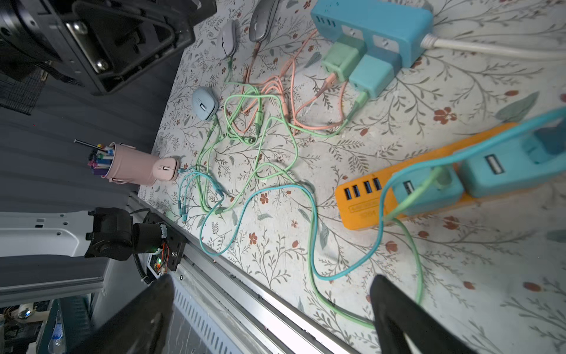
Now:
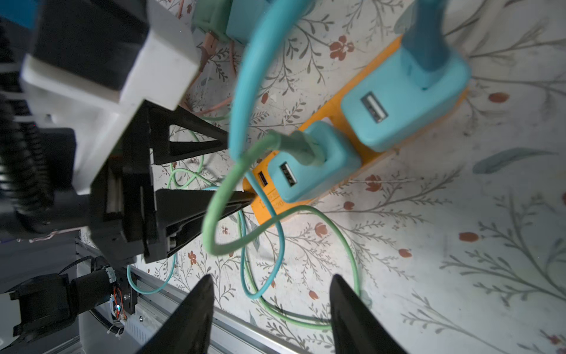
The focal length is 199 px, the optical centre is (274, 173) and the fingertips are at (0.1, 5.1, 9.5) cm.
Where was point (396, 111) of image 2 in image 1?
[511, 171]
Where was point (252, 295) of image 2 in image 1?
[306, 285]
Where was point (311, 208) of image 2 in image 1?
[386, 227]
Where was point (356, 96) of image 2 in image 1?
[481, 153]
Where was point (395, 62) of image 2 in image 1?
[517, 141]
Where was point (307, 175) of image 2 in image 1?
[430, 193]
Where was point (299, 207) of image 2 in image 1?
[379, 222]
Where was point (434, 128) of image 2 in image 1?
[517, 195]
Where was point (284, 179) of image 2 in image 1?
[405, 192]
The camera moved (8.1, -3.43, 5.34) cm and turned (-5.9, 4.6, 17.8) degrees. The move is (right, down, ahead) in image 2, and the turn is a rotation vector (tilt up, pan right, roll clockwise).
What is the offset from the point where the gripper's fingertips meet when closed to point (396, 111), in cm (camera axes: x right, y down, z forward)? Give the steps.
Match in image 1: (511, 171)
Lens distortion: small
Without the rotation = (511, 171) rotated by (5.9, -4.6, -17.8) degrees = (467, 86)
Parallax in x = 467 - 396 = 71 px
Pixels from centre = 467 - 274 = 193 px
Depth = (focal length * move right - pixels from centre * move ahead) / parallax = (199 * 8.1 - 193 * 5.34) / 71 = (1611.9 - 1030.62) / 71 = 581.28 / 71 = 8.2 cm
Right of the camera = (x - centre x) * depth / focal length = (396 - 274) * 8.2 / 199 = 5.0 cm
Down from the camera = (y - centre y) * depth / focal length = (111 - 173) * 8.2 / 199 = -2.6 cm
Offset = (right, down, depth) - fingertips = (5.0, -2.6, 8.2) - (0.1, 5.1, 9.5) = (4.9, -7.7, -1.3) cm
Between the fingers? no
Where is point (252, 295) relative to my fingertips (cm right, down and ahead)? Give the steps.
Match in image 1: (306, 285)
Lens distortion: small
Without the rotation = (306, 285) rotated by (5.9, -4.6, -17.8) degrees = (316, 247)
Parallax in x = 316 - 252 = 64 px
Pixels from centre = 316 - 274 = 42 px
Depth = (focal length * move right - pixels from centre * move ahead) / parallax = (199 * 8.1 - 42 * 5.34) / 64 = (1611.9 - 224.28) / 64 = 1387.62 / 64 = 21.7 cm
Right of the camera ~ -2.4 cm
Down from the camera ~ 12.4 cm
Offset = (right, down, depth) - fingertips = (-2.4, 12.4, 21.7) - (0.1, 5.1, 9.5) = (-2.5, 7.3, 12.2) cm
Between the fingers? no
